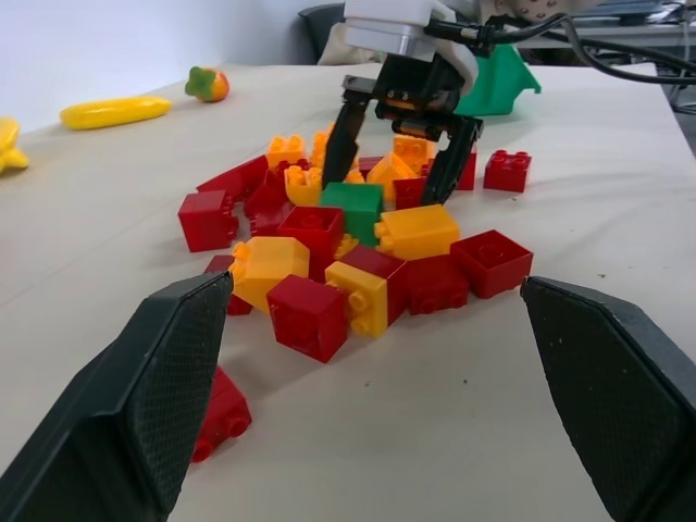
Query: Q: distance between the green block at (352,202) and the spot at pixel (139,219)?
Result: ~0.190 m
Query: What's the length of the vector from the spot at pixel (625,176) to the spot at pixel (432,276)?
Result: ~0.235 m
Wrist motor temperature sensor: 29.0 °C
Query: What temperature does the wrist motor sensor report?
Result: 29.0 °C
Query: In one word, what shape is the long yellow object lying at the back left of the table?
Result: Cylindrical
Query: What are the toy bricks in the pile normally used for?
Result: They are normally used for building things by stacking and joining them together.
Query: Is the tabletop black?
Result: No, the tabletop is a light whitish colour.
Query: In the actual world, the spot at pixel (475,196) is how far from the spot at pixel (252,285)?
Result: ~0.202 m
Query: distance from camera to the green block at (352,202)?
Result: ~0.266 m
